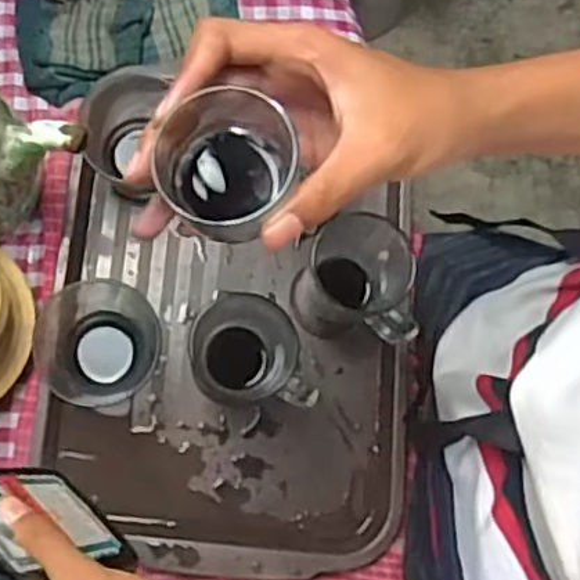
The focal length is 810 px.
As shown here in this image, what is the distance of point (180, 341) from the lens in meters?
0.711

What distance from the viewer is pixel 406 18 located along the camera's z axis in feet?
5.296

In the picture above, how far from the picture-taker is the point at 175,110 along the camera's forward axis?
315 millimetres

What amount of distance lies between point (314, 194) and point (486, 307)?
291mm

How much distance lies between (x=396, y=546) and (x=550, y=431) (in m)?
0.349

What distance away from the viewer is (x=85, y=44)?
71.6 cm

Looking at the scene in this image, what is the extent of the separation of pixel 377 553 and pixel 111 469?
0.225m

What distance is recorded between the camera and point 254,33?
1.063 ft

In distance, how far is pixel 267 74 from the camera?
338mm

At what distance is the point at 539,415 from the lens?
1.264 feet

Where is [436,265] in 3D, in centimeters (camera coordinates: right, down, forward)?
(12.6, -2.3, 72.3)

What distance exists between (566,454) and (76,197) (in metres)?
0.483

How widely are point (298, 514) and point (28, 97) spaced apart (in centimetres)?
44.2

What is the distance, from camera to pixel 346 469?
70.4 cm

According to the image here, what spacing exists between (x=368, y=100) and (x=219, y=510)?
1.460ft

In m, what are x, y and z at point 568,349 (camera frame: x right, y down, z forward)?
(0.122, 0.025, 0.379)

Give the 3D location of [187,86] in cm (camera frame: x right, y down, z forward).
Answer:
(-4.1, -8.1, 31.6)

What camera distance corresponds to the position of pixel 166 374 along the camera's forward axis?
2.320 ft
